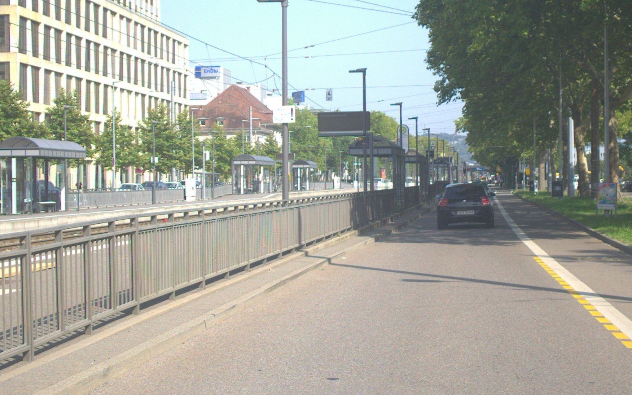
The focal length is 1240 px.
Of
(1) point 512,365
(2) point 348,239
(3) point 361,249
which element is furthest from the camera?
(2) point 348,239

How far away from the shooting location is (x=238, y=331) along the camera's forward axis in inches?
487

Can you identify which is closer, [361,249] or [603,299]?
[603,299]

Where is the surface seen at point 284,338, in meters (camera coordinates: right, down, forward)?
(-0.30, 1.35, 11.97)

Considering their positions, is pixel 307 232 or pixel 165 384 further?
pixel 307 232

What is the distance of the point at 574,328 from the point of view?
13.2 m

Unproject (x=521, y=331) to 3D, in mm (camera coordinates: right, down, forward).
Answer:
(2123, 1373, 12783)

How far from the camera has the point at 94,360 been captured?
9.61 metres

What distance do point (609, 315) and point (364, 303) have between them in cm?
298

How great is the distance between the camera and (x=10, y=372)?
352 inches

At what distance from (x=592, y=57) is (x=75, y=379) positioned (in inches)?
2131

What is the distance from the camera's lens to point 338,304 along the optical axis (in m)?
15.2

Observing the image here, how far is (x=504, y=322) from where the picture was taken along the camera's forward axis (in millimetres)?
13672

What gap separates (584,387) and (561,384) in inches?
9.4

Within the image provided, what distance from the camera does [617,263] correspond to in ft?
78.1

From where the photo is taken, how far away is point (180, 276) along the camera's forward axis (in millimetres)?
13264

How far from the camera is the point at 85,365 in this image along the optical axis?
9.34m

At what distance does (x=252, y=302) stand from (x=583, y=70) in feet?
173

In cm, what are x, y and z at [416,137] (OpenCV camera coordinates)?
(466, -273, 5705)

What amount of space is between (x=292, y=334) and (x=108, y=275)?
2239 millimetres

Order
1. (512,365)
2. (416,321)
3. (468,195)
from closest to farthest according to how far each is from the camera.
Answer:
(512,365)
(416,321)
(468,195)

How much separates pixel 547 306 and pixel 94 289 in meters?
7.09

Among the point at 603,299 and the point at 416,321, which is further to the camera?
the point at 603,299
